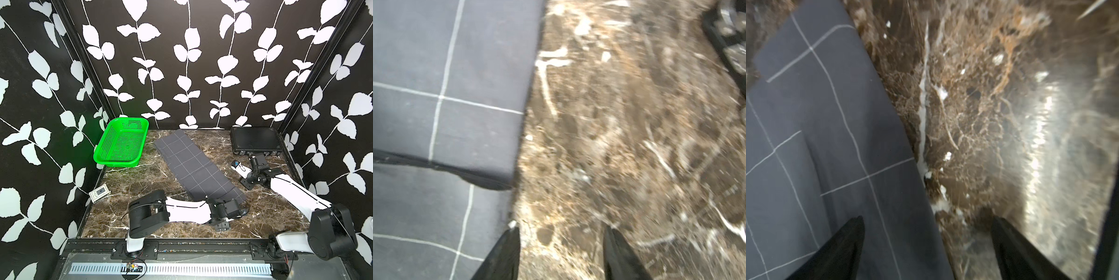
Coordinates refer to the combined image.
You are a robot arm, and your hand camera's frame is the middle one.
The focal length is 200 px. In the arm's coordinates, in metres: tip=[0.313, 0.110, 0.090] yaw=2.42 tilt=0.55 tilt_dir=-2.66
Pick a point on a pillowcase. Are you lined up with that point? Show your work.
Pillowcase: at (381, 59)
Going straight down, the gripper lands at: (540, 187)
Gap right in the image: about -0.116 m
Gap up in the image: about 0.091 m
Image right, in the arm's axes = (cos(yaw), sin(yaw)) = (cos(2.42), sin(2.42)) = (-0.751, 0.661)
Image up, in the arm's axes = (-sin(yaw), cos(yaw)) = (-0.661, -0.751)
Move = gap right * image right + gap up * image up = -0.116 * (-0.751, 0.661) + 0.091 * (-0.661, -0.751) = (0.027, -0.145) m
Goal = tip + move = (0.313, 0.110) + (0.027, -0.145) = (0.340, -0.035) m
Distance to move = sqrt(0.027^2 + (-0.145)^2) = 0.147 m
Lined up (within 0.02 m)? 0.147 >= 0.02, so no
